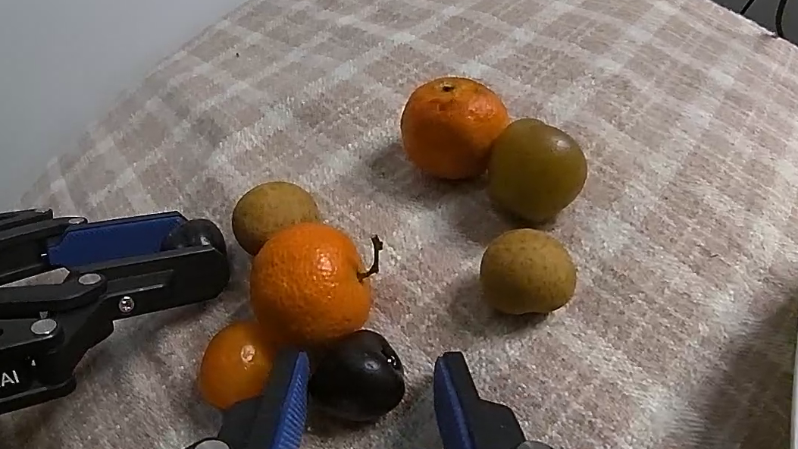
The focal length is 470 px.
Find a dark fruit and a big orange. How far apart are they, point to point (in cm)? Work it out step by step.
Dark fruit: pixel (355, 381), depth ≈ 11.3 cm
Big orange: pixel (452, 117), depth ≈ 14.8 cm
Offset across the image ≈ 8.2 cm
Depth offset = 14.8 − 11.3 = 3.5 cm
Straight-line distance = √(offset across the image² + depth offset²) = √(8.2² + 3.5²) = 8.9 cm
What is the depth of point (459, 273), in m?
0.14
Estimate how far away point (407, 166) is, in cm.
17.7
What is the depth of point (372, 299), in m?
0.15
